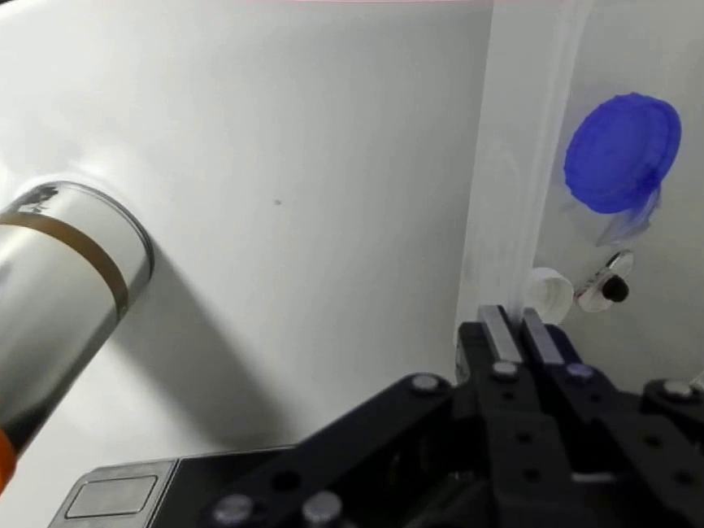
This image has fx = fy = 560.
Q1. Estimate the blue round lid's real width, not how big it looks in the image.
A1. Probably around 42 millimetres.

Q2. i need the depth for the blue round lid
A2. Its depth is about 223 millimetres.

